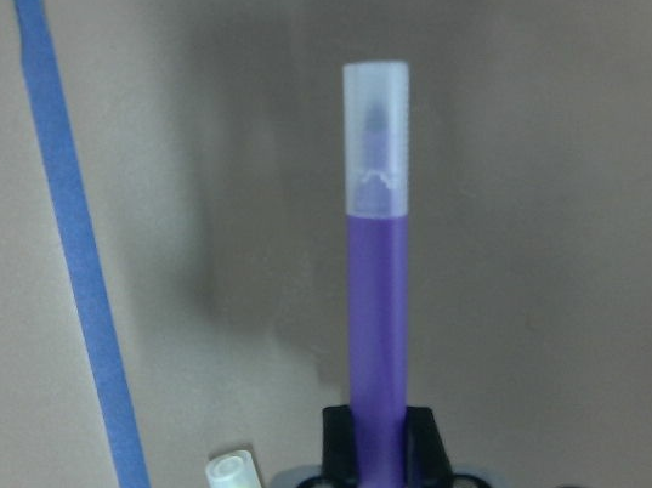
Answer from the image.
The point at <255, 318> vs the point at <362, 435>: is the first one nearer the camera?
No.
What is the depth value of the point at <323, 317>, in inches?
Around 7.2in.
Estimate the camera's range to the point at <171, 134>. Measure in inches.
Around 6.6in.
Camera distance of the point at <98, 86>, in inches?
Around 6.5in.
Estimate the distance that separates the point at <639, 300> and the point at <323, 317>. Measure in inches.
Around 4.3in.
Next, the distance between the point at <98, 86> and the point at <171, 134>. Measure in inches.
Around 0.9in.
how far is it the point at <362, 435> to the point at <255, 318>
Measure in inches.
Around 2.2in.
